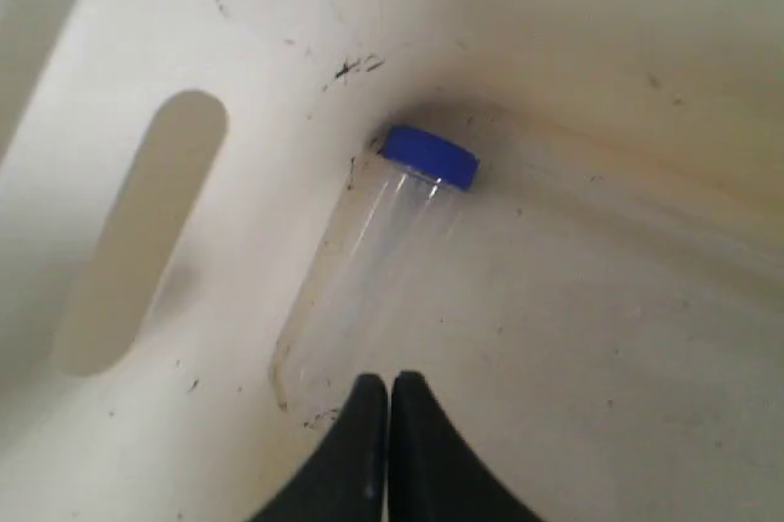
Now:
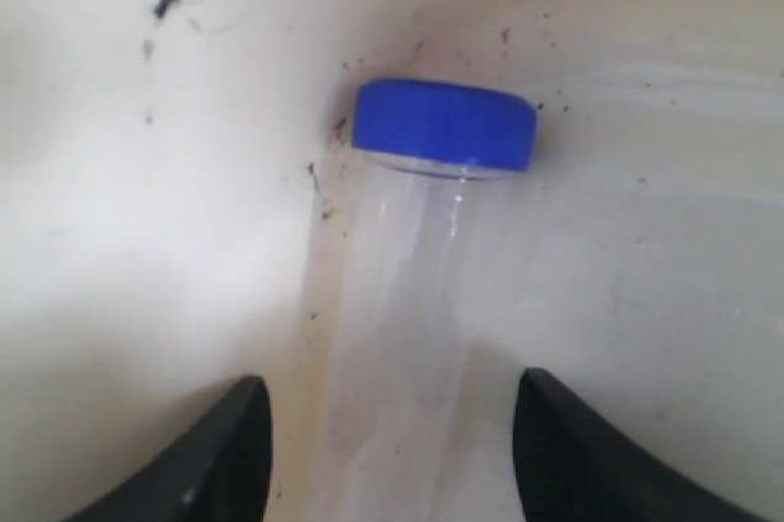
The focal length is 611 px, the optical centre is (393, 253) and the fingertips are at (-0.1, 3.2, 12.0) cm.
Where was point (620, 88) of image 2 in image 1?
[519, 163]
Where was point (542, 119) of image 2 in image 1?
[482, 164]
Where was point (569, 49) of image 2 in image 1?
[502, 134]
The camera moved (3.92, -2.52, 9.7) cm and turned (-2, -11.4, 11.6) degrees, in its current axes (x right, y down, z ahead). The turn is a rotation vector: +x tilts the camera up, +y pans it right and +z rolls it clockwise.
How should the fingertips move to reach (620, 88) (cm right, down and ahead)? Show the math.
Match in image 1: (519, 163)
Lens distortion: small
With the camera's turn undone = (519, 163) rotated by (2, 11.4, -11.6) degrees = (628, 97)
Parallax in y = 97 - 88 = 9 px, too small to triangulate
Estimated depth ≈ 10.0 cm
Right of the camera = (x - centre x) × depth / focal length = (620 - 393) × 10.0 / 611 = 3.7 cm
Down from the camera = (y - centre y) × depth / focal length = (88 - 253) × 10.0 / 611 = -2.7 cm
Offset = (right, down, depth) - fingertips = (3.7, -2.7, 10.0) - (-0.1, 3.2, 12.0) = (3.8, -5.9, -2.0) cm
Between the fingers? no
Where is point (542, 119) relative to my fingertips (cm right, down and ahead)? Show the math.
Match in image 1: (482, 164)
Lens distortion: small
With the camera's turn undone = (482, 164) rotated by (2, 11.4, -11.6) degrees = (588, 108)
Parallax in x = 588 - 542 = 46 px
Pixels from centre = 588 - 393 = 195 px
Depth = (focal length × move right - pixels from centre × move ahead) / parallax = (611 × 3.92 - 195 × 9.7) / 46 = (2395.12 - 1891.5) / 46 = 503.62 / 46 = 10.9 cm
Right of the camera = (x - centre x) × depth / focal length = (542 - 393) × 10.9 / 611 = 2.7 cm
Down from the camera = (y - centre y) × depth / focal length = (119 - 253) × 10.9 / 611 = -2.4 cm
Offset = (right, down, depth) - fingertips = (2.7, -2.4, 10.9) - (-0.1, 3.2, 12.0) = (2.8, -5.6, -1.1) cm
Between the fingers? no
